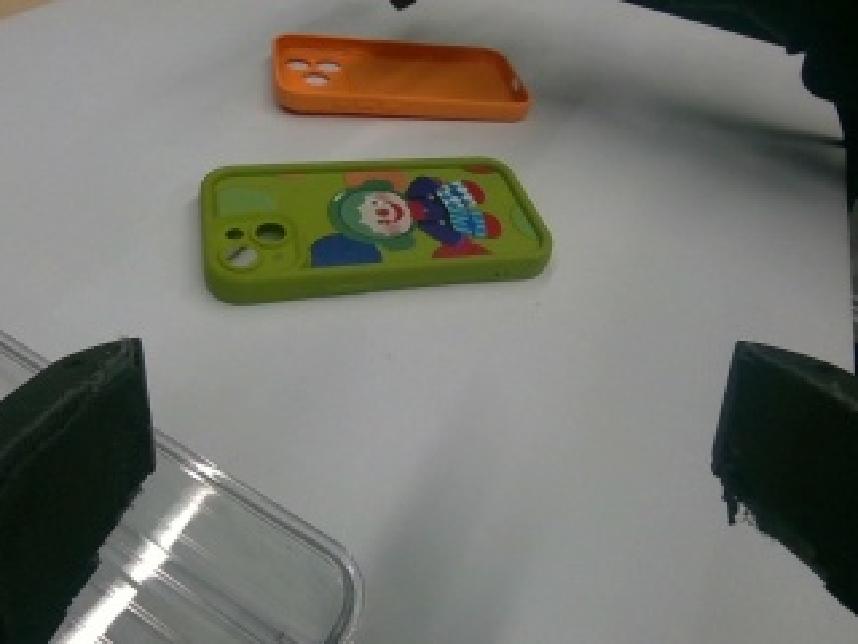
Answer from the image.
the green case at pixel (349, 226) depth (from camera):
252 millimetres
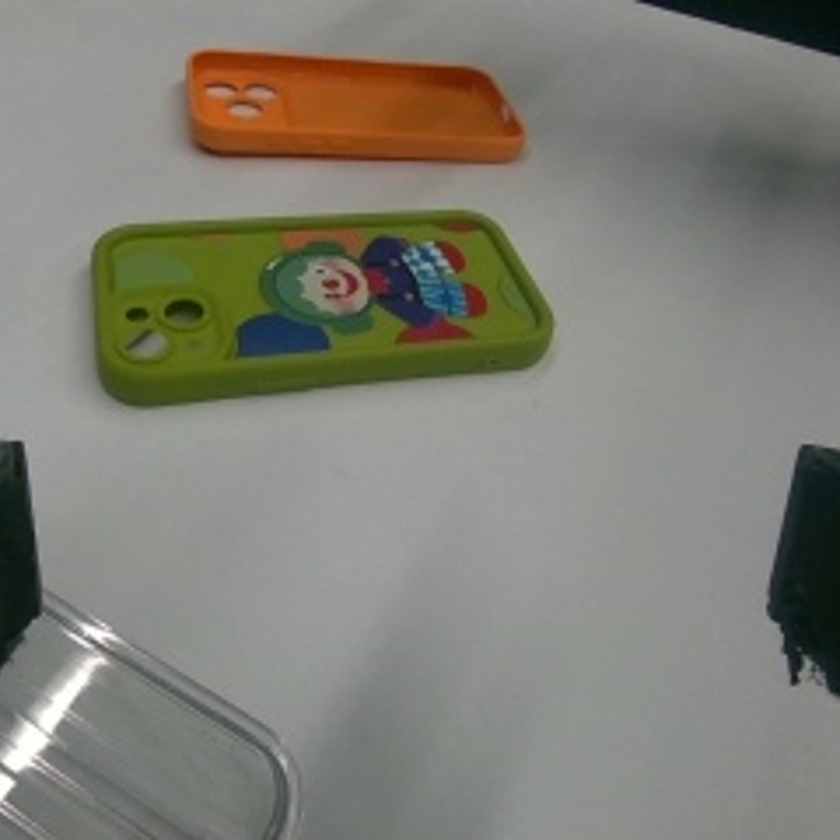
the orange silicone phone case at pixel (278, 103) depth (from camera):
356 millimetres
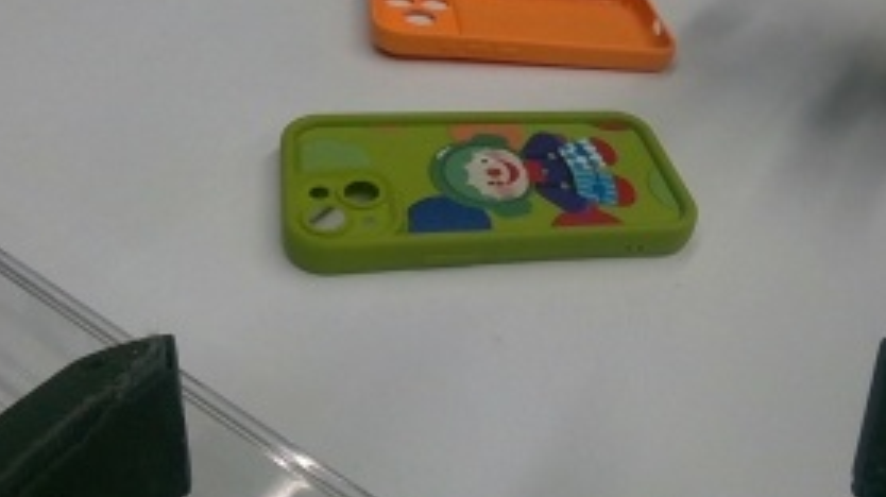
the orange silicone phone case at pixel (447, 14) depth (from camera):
358 millimetres
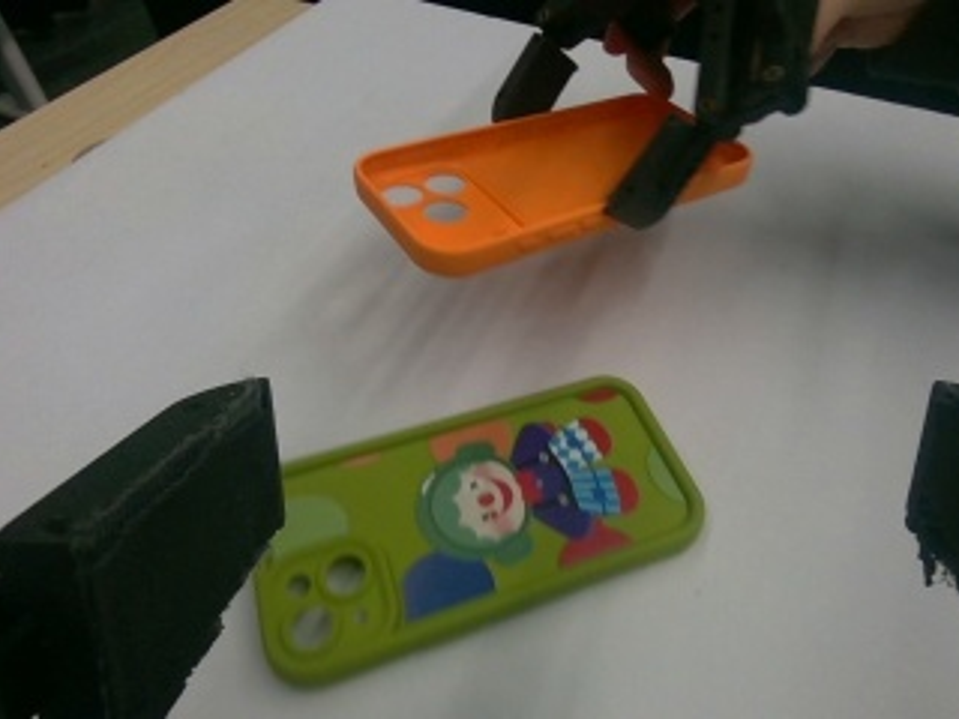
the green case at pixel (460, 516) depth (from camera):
223 millimetres
